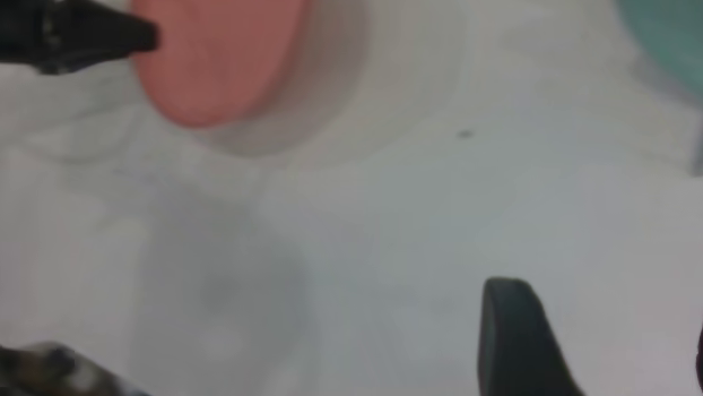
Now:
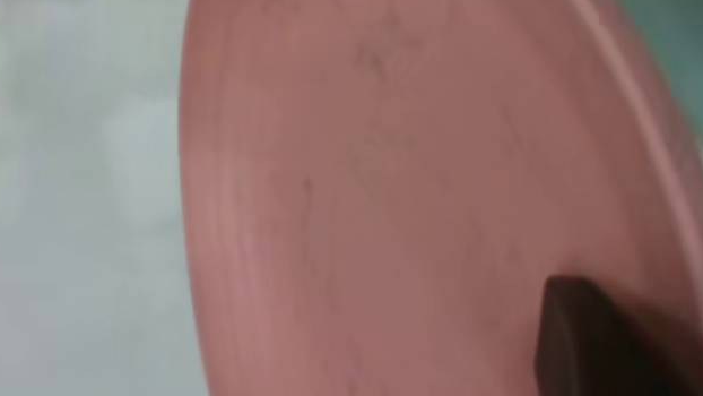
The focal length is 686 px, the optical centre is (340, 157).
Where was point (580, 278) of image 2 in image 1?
moved
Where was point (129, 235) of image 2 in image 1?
[333, 304]
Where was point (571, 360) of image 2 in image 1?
on the gripper
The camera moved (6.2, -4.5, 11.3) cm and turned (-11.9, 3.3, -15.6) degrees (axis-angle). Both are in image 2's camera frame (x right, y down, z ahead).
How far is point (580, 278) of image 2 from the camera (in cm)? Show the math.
In image 1: it moved, so can't triangulate
Depth by eye ≈ 12.4 cm
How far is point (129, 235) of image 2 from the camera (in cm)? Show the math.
In image 1: (333, 304)
Lens distortion: small
Corrected for the turn = (333, 304) rotated by (11.9, -3.3, 15.6) degrees = (275, 149)
Parallax in x = 275 - 129 = 146 px
Pixels from centre = 275 - 340 = -65 px
Depth = (focal length * move right - pixels from centre * move ahead) / parallax = (686 * 6.2 - (-65) * 11.3) / 146 = (4253.2 - (-734.5)) / 146 = 4987.7 / 146 = 34.2 cm
